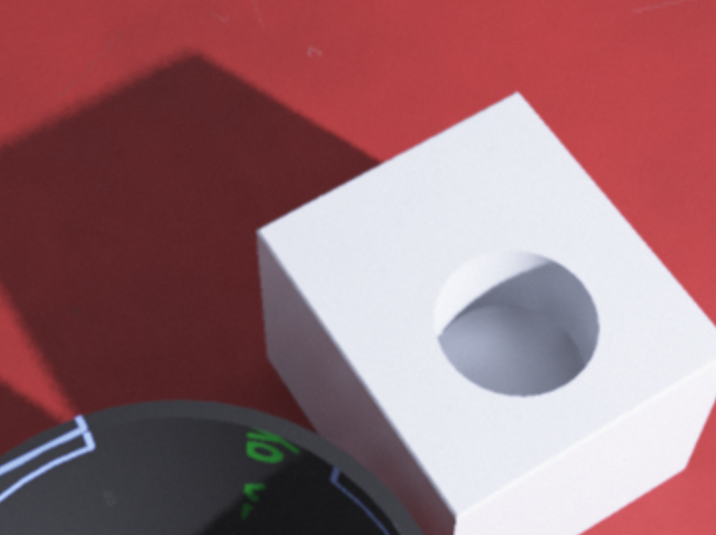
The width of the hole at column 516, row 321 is 0.028 m.
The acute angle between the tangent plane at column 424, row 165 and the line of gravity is 90 deg.
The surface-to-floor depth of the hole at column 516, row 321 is 0.020 m.
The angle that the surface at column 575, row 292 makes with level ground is 89 deg.
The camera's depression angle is 61 deg.
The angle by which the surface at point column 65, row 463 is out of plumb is 12 deg.
